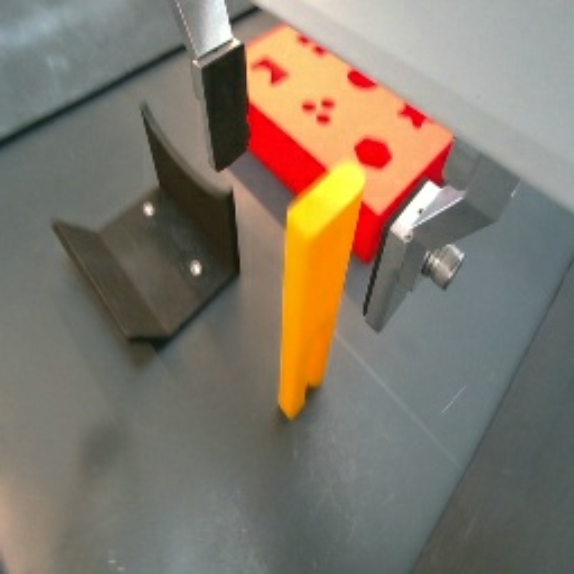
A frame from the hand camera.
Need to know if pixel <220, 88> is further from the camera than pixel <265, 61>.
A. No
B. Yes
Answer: A. No
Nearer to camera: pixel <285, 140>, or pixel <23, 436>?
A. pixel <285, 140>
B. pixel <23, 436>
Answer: B. pixel <23, 436>
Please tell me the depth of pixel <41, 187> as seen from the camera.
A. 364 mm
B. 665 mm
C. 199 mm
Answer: A. 364 mm
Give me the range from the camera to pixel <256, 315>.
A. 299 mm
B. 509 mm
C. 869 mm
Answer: A. 299 mm
